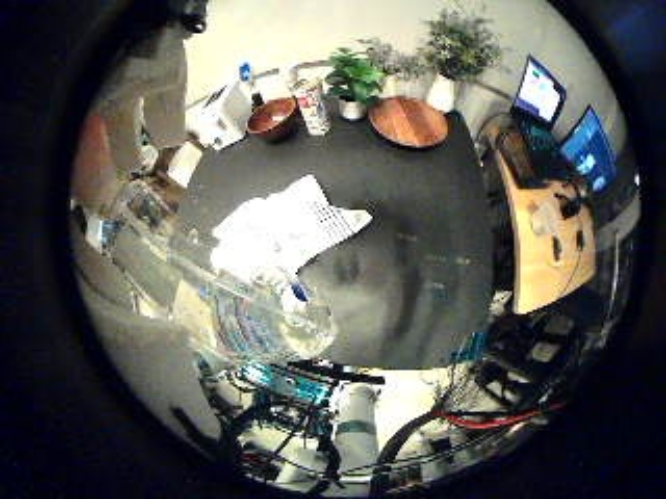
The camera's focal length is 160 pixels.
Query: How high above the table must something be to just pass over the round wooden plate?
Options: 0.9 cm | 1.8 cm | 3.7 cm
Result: 3.7 cm
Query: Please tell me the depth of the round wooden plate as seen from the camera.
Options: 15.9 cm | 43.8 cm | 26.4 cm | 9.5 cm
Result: 43.8 cm
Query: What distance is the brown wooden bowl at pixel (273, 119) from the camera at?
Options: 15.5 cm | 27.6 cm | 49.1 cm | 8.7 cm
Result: 49.1 cm
